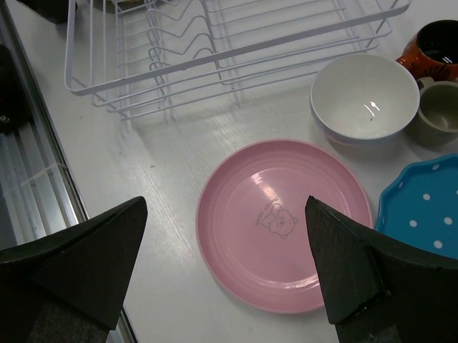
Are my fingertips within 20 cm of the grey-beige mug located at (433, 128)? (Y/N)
N

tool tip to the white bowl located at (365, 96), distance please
Approximately 29.4 cm

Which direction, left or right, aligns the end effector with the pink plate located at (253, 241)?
Right

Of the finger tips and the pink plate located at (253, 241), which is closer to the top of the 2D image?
The finger tips

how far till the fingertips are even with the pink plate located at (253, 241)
Approximately 6.9 cm

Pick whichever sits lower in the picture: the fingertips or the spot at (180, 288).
The spot at (180, 288)

